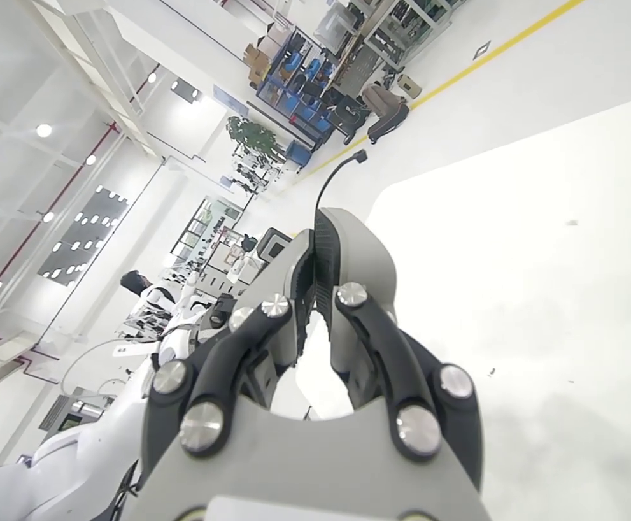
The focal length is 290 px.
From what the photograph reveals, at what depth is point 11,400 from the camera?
549.0cm

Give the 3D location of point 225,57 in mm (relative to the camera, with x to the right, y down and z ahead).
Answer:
(-1519, -3438, 4368)

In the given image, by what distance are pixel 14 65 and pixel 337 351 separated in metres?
7.252

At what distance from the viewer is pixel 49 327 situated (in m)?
6.163

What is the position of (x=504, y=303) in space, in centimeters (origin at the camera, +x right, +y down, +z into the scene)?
(24.5, 5.2, 37.9)

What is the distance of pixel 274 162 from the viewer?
5.689 metres

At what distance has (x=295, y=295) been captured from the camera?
0.099m

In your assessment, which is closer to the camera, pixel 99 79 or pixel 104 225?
pixel 99 79

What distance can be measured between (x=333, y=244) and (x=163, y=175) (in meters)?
7.980

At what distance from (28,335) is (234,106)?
6430mm

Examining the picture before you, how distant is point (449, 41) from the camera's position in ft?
8.428

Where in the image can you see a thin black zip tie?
(361, 156)

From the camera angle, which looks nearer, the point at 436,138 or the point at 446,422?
the point at 446,422

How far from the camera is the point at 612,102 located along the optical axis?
3.471ft

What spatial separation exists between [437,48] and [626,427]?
11.846 ft

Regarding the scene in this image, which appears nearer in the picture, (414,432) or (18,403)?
(414,432)

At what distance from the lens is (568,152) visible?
1.283 feet

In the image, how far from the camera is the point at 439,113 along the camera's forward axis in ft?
6.970
